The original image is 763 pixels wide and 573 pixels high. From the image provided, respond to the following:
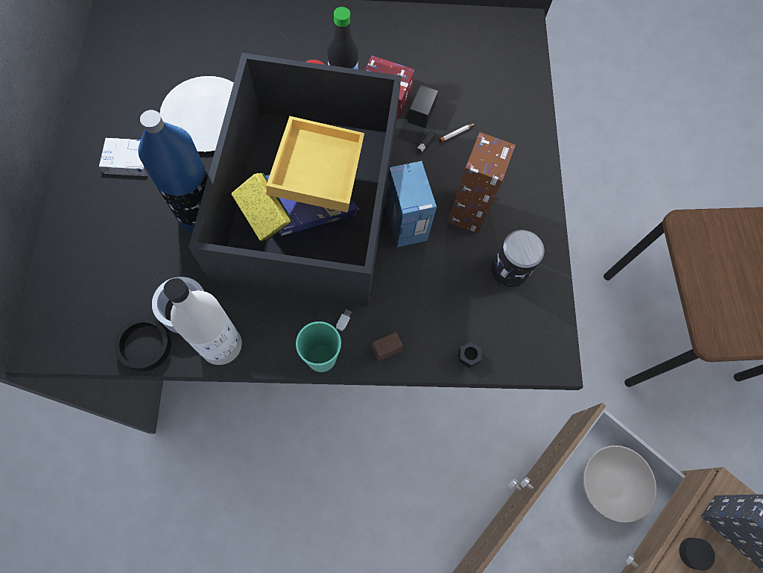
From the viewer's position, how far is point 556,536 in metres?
1.47

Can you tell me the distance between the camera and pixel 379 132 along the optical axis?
1256 millimetres

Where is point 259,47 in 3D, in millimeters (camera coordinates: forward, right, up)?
(1321, -271, 531)

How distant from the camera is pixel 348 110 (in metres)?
1.20

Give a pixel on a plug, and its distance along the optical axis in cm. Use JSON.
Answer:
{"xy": [426, 140], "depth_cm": 124.4}

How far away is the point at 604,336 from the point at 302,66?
1428 millimetres

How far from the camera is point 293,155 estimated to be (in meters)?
1.07

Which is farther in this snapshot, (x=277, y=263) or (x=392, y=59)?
(x=392, y=59)

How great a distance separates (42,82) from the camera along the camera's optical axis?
3.752ft

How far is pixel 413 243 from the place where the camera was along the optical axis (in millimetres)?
1172

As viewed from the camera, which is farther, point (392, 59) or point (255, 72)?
point (392, 59)

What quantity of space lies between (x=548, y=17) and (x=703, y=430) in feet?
5.71

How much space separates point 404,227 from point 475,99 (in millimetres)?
403

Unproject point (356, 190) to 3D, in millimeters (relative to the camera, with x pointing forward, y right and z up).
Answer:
(1205, -51, 194)

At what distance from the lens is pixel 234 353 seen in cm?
105.8

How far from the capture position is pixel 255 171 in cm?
121.0

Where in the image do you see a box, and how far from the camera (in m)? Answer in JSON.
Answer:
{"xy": [422, 106], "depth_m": 1.231}

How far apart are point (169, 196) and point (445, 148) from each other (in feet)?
1.86

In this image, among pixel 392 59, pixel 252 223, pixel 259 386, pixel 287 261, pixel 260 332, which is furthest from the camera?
pixel 259 386
